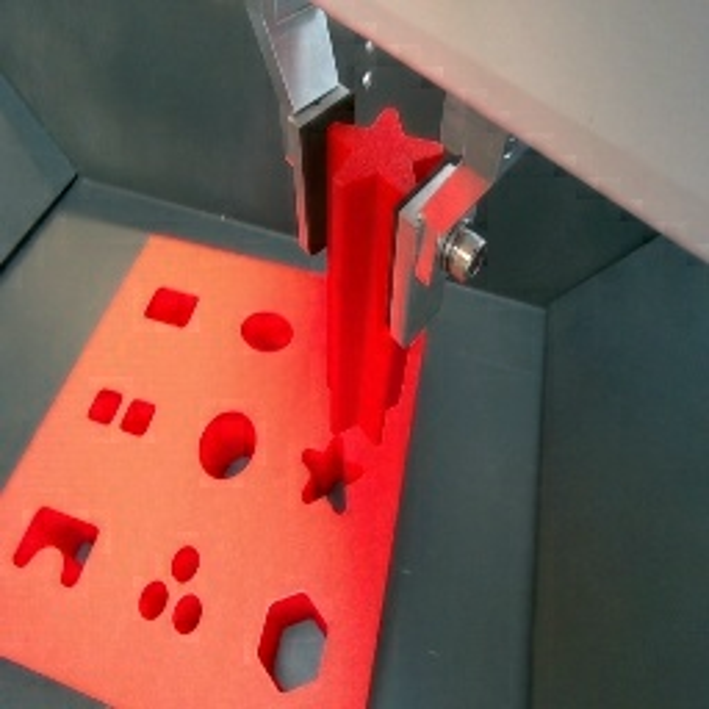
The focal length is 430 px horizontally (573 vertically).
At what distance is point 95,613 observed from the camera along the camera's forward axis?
0.741 feet

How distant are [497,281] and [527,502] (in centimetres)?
14.9

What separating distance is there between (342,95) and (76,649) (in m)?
0.237

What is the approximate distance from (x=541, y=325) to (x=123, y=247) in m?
0.392

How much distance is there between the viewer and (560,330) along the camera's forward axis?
0.350 metres

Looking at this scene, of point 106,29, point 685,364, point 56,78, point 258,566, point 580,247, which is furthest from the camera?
point 56,78

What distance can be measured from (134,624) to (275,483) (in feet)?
0.296

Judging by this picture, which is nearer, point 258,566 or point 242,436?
point 258,566

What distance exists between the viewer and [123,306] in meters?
0.320

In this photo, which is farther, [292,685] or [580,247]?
[580,247]

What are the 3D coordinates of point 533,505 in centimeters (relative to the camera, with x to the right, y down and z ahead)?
(13.0, 7.9, 30.1)

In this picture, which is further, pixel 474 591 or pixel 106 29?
pixel 106 29

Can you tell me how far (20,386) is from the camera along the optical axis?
0.348m

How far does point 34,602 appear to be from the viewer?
0.229 metres

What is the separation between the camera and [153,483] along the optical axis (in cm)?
25.8

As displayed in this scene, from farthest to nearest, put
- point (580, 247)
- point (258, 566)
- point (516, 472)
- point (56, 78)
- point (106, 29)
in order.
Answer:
point (56, 78) → point (106, 29) → point (580, 247) → point (516, 472) → point (258, 566)

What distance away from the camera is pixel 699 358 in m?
0.256

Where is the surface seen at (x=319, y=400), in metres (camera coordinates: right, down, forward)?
(-0.017, 0.022, 0.282)

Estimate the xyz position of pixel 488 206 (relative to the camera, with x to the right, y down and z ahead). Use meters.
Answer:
(0.116, -0.091, 0.351)

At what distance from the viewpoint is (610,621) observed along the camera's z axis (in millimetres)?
231

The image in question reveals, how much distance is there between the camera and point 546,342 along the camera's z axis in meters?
0.361

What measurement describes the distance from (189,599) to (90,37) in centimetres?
37.9

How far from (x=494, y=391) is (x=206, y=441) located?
0.218 metres
